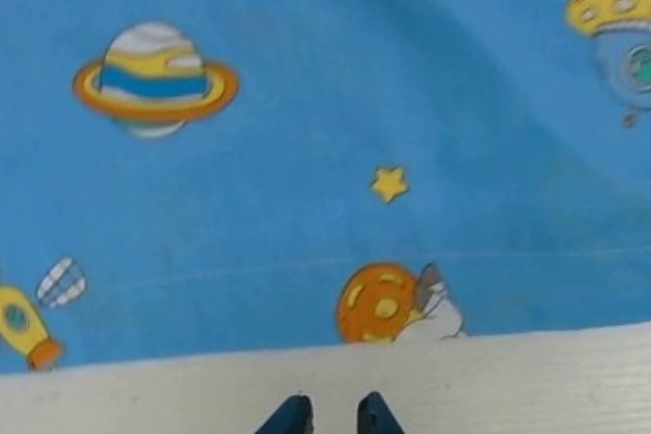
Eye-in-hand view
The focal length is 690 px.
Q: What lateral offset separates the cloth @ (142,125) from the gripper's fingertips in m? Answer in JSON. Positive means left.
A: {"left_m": 0.070}
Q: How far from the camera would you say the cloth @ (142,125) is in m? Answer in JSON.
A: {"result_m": 0.241}
